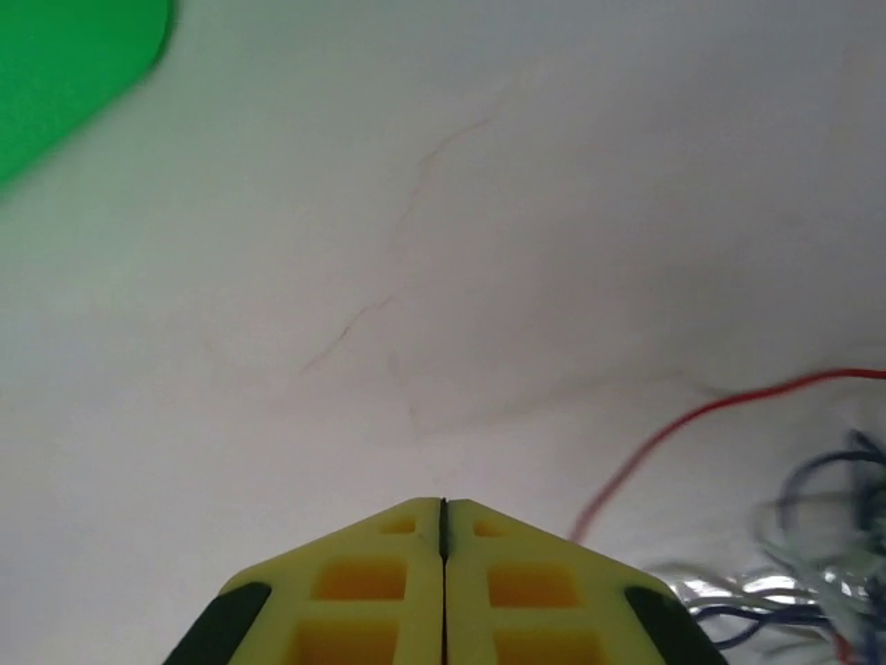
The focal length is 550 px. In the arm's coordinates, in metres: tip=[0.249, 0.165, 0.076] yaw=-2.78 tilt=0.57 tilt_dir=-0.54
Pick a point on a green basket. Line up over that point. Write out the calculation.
Green basket: pixel (72, 54)
Where the gripper would land: (532, 446)
Gap right in the picture ≈ -0.144 m
Gap up in the picture ≈ 0.120 m
Picture right, in the arm's axes = (cos(yaw), sin(yaw)) = (cos(-2.78), sin(-2.78)) = (-0.935, -0.354)
Picture up, in the arm's axes = (-sin(yaw), cos(yaw)) = (0.354, -0.935)
Move = gap right × picture right + gap up × picture up = -0.144 × (-0.935, -0.354) + 0.120 × (0.354, -0.935) = (0.177, -0.061) m
Goal = tip + move = (0.249, 0.165) + (0.177, -0.061) = (0.426, 0.104) m
Length of the move = √(0.177² + (-0.061)²) = 0.187 m
Lined up already (within 0.02 m)? 0.187 ≥ 0.02, so no
